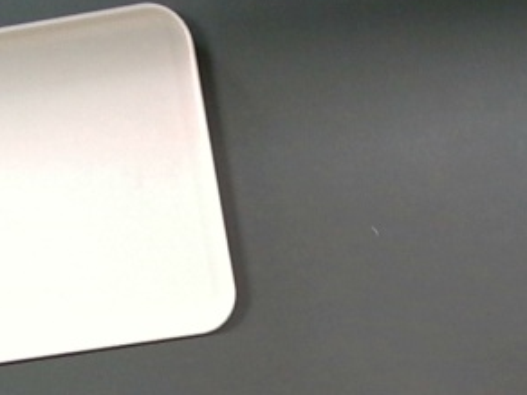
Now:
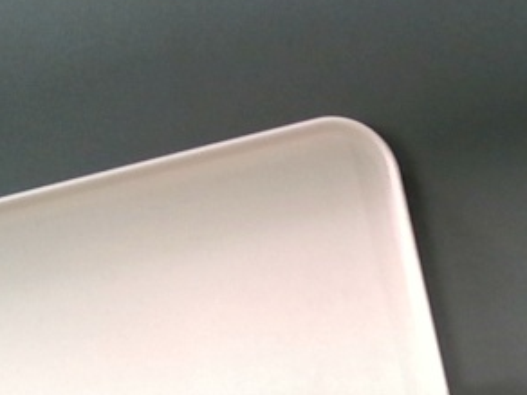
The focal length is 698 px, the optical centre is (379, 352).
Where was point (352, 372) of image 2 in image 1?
[162, 177]
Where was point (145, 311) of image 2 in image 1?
[29, 126]
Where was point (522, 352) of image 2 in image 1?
[272, 172]
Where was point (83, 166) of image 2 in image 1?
out of view
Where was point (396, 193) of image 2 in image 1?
[195, 60]
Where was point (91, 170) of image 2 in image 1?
out of view
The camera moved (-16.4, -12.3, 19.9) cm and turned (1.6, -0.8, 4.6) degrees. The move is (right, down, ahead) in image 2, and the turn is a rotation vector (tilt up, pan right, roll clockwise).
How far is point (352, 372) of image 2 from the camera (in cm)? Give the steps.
Same point in image 1: (162, 177)
Lens distortion: small
Corrected for the turn = (162, 177) rotated by (-1.6, 0.8, -4.6) degrees = (162, 216)
Parallax in x = 162 - 352 = -190 px
Pixels from centre = 162 - 379 = -217 px
Depth = (focal length × move right - pixels from centre × move ahead) / parallax = (698 × (-16.4) - (-217) × 19.9) / (-190) = (-11447.2 - (-4318.3)) / (-190) = -7128.9 / (-190) = 37.5 cm
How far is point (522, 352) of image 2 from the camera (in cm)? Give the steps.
Same point in image 1: (272, 172)
Lens distortion: small
Corrected for the turn = (272, 172) rotated by (-1.6, 0.8, -4.6) degrees = (269, 202)
Parallax in x = 269 - 522 = -253 px
Pixels from centre = 269 - 379 = -110 px
Depth = (focal length × move right - pixels from centre × move ahead) / parallax = (698 × (-16.4) - (-110) × 19.9) / (-253) = (-11447.2 - (-2189)) / (-253) = -9258.2 / (-253) = 36.6 cm
